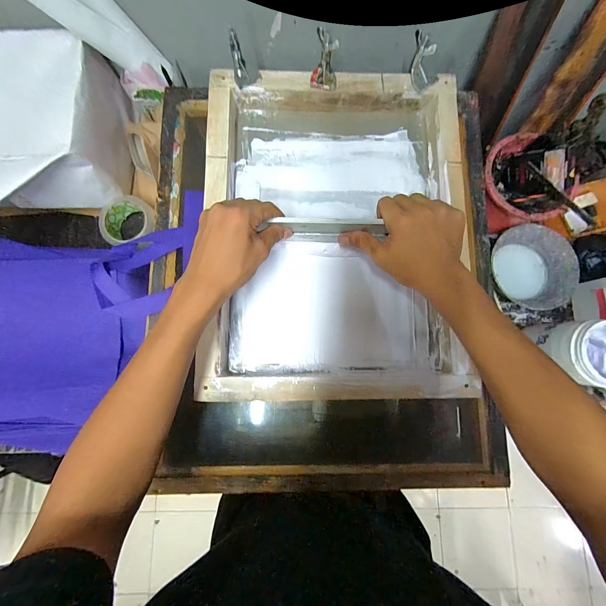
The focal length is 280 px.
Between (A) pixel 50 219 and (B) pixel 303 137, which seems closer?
(B) pixel 303 137

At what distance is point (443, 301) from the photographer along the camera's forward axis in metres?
0.308

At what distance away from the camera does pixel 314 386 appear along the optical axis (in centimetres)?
35.9

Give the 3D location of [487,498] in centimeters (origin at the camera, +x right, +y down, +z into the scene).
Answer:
(78.4, 83.0, 121.1)

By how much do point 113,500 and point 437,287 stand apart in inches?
14.32

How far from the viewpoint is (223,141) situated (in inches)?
15.47

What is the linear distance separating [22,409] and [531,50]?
1.102 m

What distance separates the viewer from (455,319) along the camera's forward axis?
30.1cm

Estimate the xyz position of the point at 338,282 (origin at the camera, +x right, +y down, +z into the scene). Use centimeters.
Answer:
(5.1, -2.9, 41.3)

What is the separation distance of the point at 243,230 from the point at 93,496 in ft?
0.859

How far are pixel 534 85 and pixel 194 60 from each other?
0.655 m

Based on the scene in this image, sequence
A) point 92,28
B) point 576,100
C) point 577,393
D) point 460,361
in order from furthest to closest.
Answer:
point 576,100 > point 92,28 > point 460,361 > point 577,393

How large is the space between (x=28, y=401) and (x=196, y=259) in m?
0.576

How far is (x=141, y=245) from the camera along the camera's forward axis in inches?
16.54

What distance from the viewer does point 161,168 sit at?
0.433 m

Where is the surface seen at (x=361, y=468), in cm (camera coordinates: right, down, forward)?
(8.2, 23.0, 39.5)

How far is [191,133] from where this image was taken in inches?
17.56

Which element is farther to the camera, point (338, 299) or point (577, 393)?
point (338, 299)

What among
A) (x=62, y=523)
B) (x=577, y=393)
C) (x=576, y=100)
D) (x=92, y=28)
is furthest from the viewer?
(x=576, y=100)

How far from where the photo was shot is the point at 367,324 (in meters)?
0.414

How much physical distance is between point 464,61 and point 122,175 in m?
0.665

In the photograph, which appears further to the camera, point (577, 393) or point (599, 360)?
point (599, 360)

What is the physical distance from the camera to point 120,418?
255 millimetres
